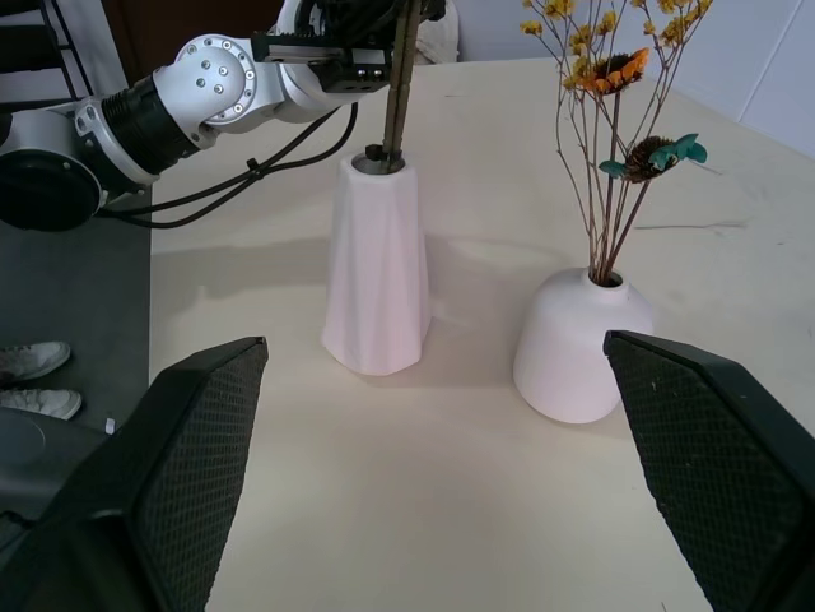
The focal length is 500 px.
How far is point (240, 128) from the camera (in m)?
0.349
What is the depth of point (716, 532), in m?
0.068
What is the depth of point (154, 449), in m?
0.061
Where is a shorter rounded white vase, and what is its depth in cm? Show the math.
Position in the image: (564, 376)
Opposite edges: (545, 413), (606, 288)
Span in the image = sqrt((606 - 545)**2 + (413 - 288)**2) = 139 px
True span ~ 9.3 cm
Depth = focal length * true span / span in the image = 500 * 9.3 / 139 = 33.5 cm
